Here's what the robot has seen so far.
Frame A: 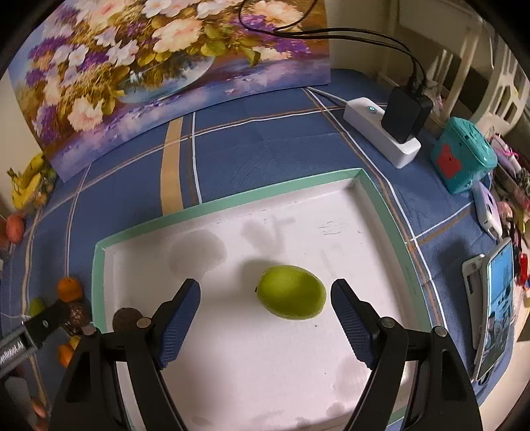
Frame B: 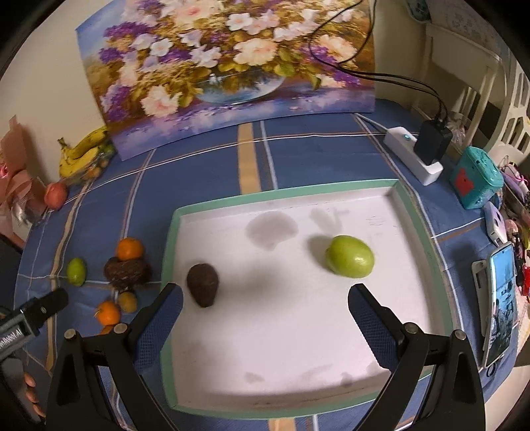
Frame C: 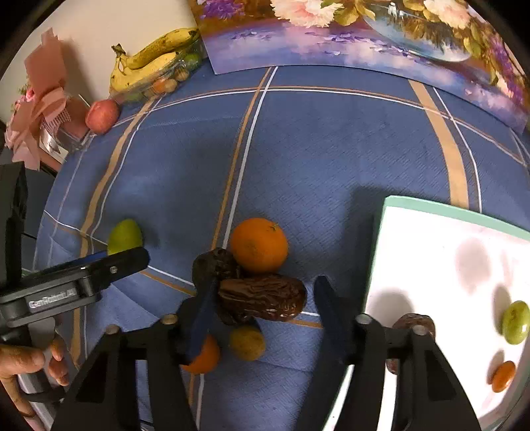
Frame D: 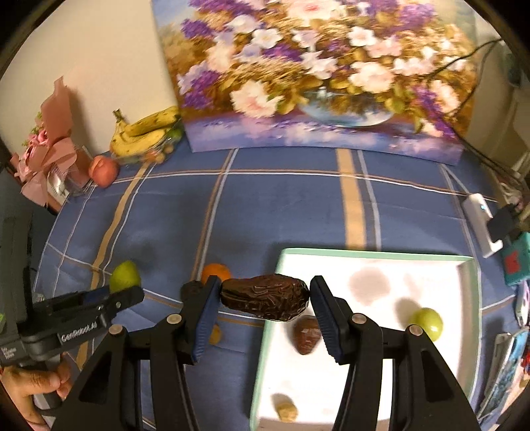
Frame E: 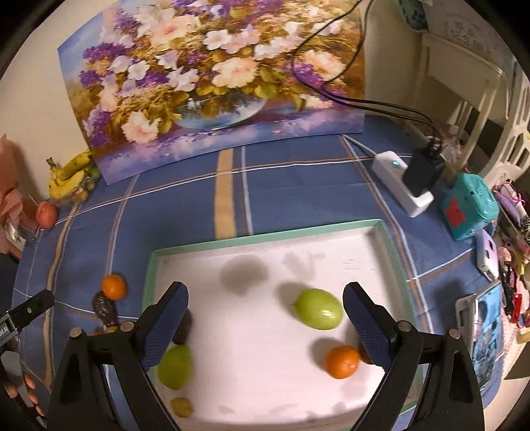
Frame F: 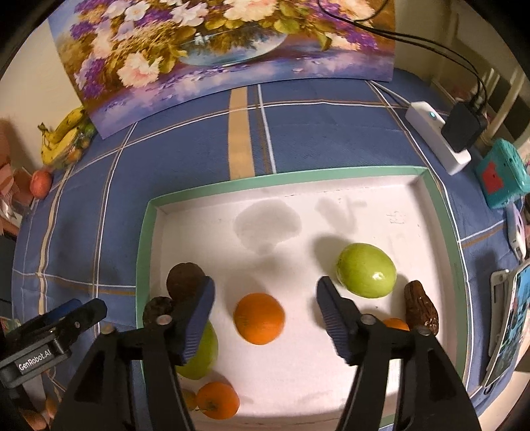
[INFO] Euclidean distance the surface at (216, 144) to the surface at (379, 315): 24.6 centimetres
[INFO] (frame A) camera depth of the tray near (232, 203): 17.2 centimetres
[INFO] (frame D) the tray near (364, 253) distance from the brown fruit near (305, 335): 11.0 centimetres
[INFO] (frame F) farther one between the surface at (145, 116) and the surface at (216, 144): The surface at (145, 116)
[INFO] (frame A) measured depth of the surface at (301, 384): 12.4 centimetres
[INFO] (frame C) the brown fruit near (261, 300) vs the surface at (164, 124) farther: The surface at (164, 124)
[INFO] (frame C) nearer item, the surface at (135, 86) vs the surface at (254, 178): The surface at (254, 178)
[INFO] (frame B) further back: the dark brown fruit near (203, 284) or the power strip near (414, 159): The power strip
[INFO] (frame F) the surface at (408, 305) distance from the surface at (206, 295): 15.4 centimetres
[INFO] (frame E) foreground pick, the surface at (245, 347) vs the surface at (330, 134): The surface at (245, 347)
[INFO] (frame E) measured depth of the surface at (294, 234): 22.7 centimetres
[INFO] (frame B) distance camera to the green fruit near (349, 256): 16.8 centimetres
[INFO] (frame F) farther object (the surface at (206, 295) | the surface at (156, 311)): The surface at (156, 311)
